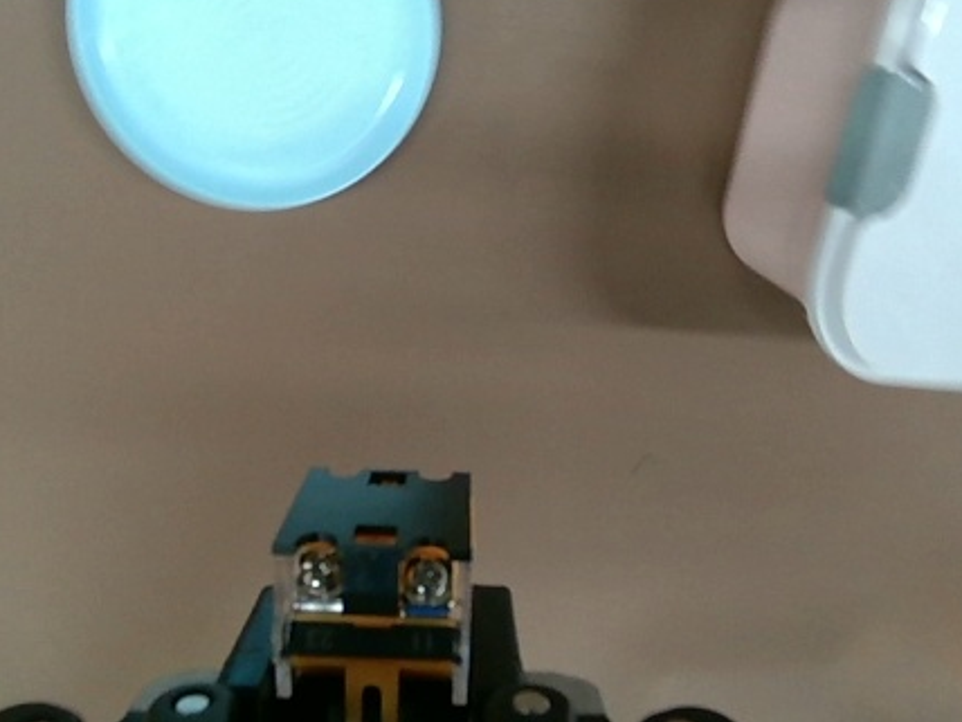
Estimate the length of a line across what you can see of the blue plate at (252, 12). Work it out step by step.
Actual span ≈ 18.9 cm
Edge pixels: (68, 17), (439, 17)
Apparent span = 439 - 68 = 371 px
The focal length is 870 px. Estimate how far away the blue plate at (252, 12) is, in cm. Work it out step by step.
Distance from the camera = focal length · actual span / apparent span = 870 · 18.9 / 371 = 44.3 cm
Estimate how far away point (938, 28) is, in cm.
38.4
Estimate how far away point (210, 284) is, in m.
0.510
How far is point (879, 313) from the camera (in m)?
0.432
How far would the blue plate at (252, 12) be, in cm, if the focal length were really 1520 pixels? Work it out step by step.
Distance from the camera = focal length · actual span / apparent span = 1520 · 18.9 / 371 = 77.4 cm
